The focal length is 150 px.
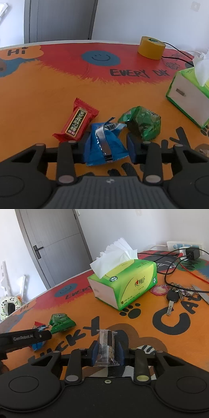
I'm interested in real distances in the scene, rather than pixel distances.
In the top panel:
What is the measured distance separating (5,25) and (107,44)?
1527 mm

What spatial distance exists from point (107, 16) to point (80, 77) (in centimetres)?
139.6

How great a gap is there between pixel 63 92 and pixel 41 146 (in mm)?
143

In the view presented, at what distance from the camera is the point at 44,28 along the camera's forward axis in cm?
147.3

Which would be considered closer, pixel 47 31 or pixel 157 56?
pixel 157 56

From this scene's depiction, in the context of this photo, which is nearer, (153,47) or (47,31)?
(153,47)

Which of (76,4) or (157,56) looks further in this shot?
(76,4)

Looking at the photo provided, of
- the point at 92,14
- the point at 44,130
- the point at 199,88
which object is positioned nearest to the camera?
the point at 44,130

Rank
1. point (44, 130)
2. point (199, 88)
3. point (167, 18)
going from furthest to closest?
point (167, 18), point (199, 88), point (44, 130)

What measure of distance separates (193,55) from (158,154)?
0.731 meters

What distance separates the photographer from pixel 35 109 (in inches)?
7.51

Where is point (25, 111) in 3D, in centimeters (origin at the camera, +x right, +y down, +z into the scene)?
(-10.9, 1.0, 18.4)

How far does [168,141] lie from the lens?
18.7 cm

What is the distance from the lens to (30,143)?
0.151 metres

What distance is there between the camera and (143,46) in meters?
0.405

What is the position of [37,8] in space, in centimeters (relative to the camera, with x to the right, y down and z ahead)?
(-75.1, -105.2, 127.0)

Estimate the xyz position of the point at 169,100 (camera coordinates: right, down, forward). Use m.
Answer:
(0.120, -0.008, 0.257)

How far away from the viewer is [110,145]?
0.138 m

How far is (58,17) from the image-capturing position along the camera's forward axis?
1.458 m

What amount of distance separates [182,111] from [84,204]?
0.796 feet

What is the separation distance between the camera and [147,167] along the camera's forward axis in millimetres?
71

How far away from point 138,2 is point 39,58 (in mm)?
990

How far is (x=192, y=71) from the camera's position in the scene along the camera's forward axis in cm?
22.5
